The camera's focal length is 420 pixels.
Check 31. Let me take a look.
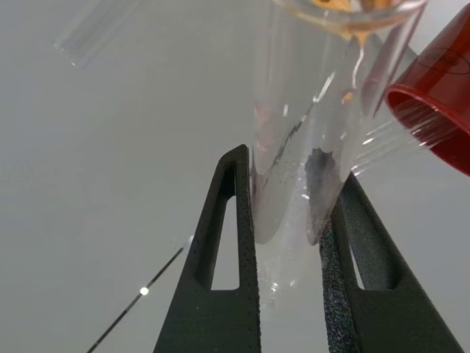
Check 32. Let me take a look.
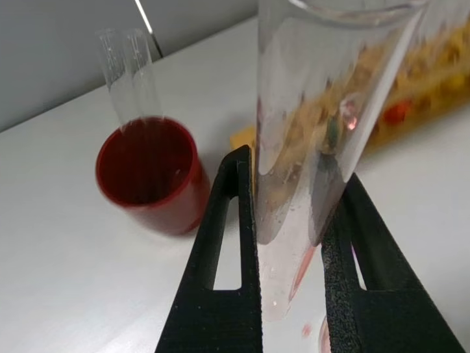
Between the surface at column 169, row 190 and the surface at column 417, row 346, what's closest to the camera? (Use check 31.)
surface at column 417, row 346
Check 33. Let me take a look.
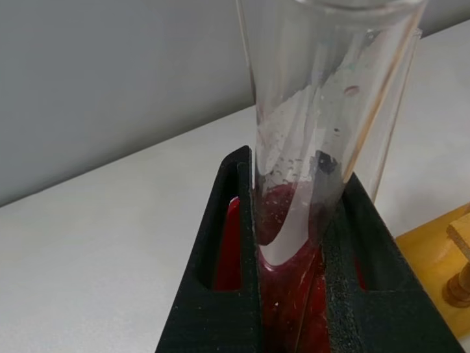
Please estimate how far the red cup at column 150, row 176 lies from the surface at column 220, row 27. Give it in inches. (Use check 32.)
8.6
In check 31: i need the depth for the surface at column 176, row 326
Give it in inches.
3.0
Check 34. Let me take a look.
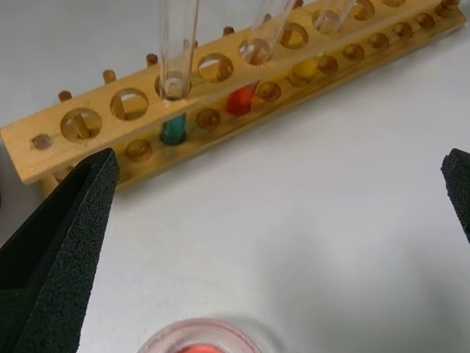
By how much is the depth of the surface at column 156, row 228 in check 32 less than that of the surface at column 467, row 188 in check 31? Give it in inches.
2.2
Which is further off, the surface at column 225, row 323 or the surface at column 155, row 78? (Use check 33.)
surface at column 155, row 78
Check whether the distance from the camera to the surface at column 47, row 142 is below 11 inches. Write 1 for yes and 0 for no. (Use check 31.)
0
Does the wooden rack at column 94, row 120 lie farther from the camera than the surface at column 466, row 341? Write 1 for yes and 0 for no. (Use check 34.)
0
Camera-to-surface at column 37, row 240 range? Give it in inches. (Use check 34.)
3.4
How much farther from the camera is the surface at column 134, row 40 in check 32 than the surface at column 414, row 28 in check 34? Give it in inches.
2.8
